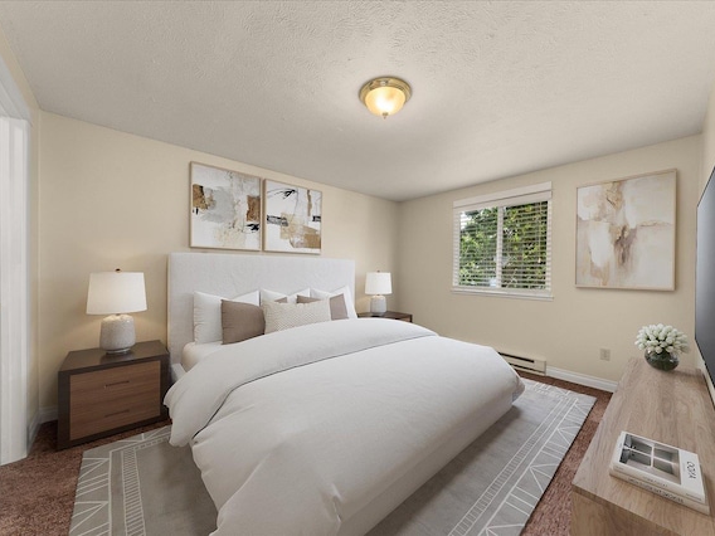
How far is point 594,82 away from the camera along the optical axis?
1849mm

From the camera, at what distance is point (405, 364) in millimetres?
1892

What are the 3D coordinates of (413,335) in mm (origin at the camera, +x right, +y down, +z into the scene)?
(477, 577, 2592)

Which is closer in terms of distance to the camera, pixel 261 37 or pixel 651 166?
pixel 261 37

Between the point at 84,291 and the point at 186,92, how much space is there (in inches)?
69.7

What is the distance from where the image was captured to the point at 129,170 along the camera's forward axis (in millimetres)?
2607

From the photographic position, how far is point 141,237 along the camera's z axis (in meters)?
2.68

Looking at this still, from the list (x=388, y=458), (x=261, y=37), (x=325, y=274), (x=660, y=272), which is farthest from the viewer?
(x=325, y=274)

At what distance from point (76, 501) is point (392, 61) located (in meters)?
2.86

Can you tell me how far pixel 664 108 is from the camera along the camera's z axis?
2153mm

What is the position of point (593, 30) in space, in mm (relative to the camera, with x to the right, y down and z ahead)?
(1135, -1142, 1467)

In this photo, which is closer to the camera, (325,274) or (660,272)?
(660,272)

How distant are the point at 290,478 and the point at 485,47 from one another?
2170 mm

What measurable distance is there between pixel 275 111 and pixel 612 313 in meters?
3.57

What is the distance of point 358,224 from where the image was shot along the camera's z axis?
445cm

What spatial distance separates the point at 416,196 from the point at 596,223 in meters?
2.31

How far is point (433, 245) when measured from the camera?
4.54 metres

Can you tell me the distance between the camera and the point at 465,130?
97.9 inches

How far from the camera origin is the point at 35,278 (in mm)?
2203

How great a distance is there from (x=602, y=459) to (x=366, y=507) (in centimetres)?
94

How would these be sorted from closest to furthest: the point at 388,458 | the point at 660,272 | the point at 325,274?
the point at 388,458, the point at 660,272, the point at 325,274

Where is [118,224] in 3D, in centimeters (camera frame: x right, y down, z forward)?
(-203, -37, 256)

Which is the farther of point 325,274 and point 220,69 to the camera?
point 325,274
